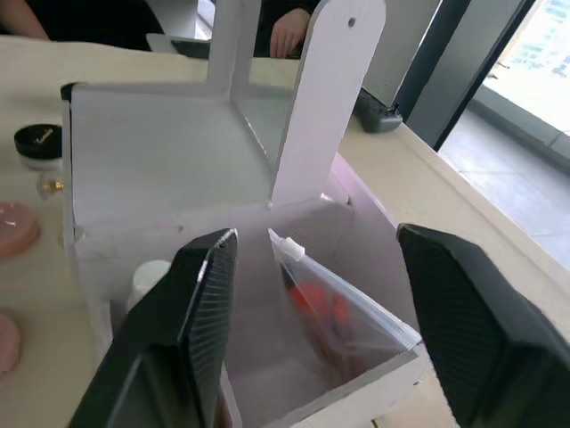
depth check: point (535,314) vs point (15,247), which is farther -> point (15,247)
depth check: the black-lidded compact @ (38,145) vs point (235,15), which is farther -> the black-lidded compact @ (38,145)
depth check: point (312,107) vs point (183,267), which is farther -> point (312,107)
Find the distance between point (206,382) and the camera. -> 6.7 cm
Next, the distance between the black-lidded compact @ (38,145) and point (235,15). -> 24.3 cm
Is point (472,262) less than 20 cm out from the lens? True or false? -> true
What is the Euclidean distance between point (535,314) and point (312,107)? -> 13.6 cm
